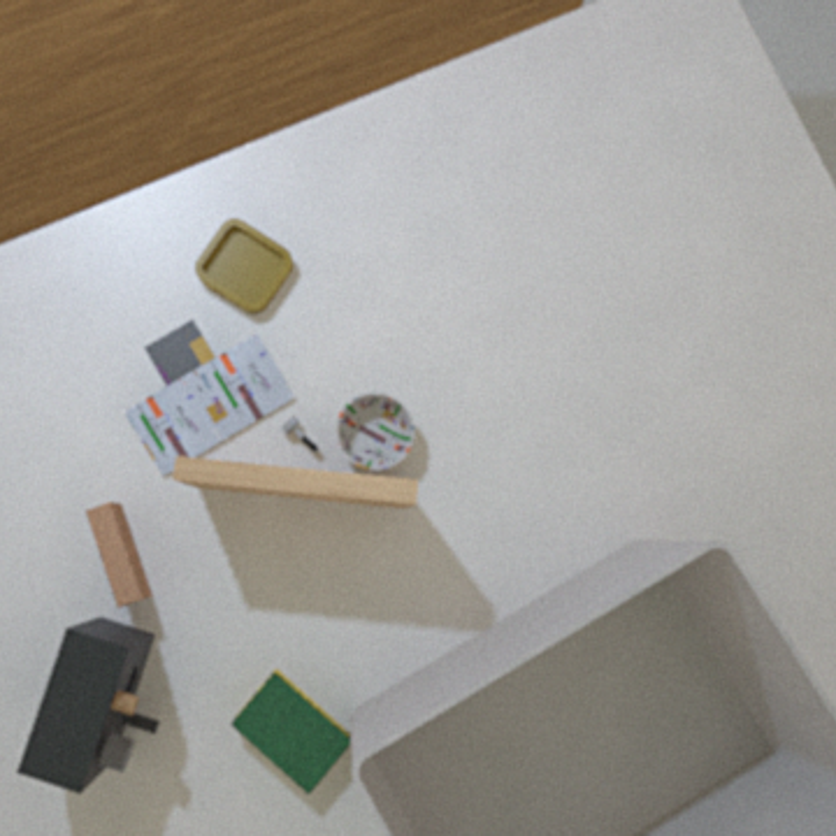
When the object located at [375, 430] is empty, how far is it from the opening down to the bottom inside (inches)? ~1.1 inches.
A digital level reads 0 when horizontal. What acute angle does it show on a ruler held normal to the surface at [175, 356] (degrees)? ~90 deg.
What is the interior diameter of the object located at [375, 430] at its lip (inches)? ~2.9 inches.
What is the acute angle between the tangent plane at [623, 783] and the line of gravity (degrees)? ~90 deg.
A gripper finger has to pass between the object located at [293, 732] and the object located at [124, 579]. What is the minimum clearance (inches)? ~5.5 inches.
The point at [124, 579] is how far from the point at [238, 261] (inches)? ~13.3 inches.
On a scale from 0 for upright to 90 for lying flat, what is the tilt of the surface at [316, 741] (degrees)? ~90 deg.
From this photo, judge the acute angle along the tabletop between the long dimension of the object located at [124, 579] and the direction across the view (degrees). ~69 deg.
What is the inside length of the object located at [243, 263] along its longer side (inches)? ~2.7 inches.
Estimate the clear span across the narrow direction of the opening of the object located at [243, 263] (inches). ~2.4 inches.
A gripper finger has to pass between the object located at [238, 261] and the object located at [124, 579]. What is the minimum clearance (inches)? ~9.1 inches.
